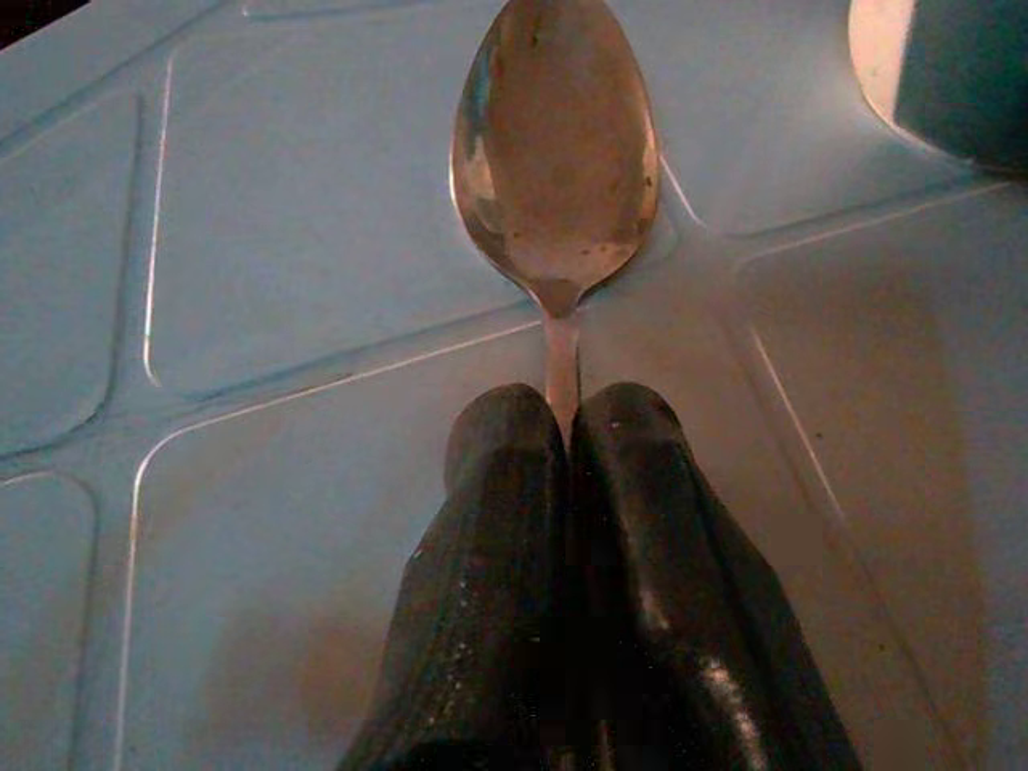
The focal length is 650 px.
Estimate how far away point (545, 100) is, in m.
0.125
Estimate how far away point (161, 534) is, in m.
0.100
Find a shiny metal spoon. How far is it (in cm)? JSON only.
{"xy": [558, 151], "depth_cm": 12.5}
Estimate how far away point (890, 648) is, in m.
0.086
